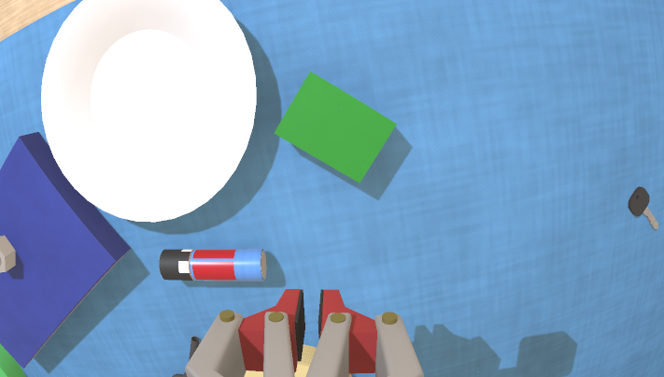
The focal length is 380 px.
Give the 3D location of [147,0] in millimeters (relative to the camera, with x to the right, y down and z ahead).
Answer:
(-113, -113, 192)

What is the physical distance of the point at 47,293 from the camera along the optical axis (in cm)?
23.2

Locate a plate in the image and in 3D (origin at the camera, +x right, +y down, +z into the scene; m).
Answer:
(148, 96), at (-0.116, -0.057, 0.216)

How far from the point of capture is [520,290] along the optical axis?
26.3 centimetres

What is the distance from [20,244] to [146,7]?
0.20 m

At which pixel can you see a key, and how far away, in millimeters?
[641,205], 244 millimeters

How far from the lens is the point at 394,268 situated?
254 mm

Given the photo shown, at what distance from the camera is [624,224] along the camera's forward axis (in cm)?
25.1

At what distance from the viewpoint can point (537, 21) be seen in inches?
8.28

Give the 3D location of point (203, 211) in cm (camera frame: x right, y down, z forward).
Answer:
(-8.5, 1.6, 24.1)

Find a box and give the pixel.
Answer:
[44, 248]

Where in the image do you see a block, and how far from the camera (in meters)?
(334,127), 0.207 meters

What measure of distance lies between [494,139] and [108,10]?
26.3cm

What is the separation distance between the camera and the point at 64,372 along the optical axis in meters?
0.28

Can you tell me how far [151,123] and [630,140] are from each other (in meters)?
0.35

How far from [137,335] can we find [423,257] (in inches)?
9.25

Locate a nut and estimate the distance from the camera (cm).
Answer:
(4, 252), 21.0 cm

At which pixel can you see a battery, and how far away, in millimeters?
(214,265), 230 millimeters

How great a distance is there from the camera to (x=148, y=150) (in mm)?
225

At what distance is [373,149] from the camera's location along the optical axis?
0.21 metres
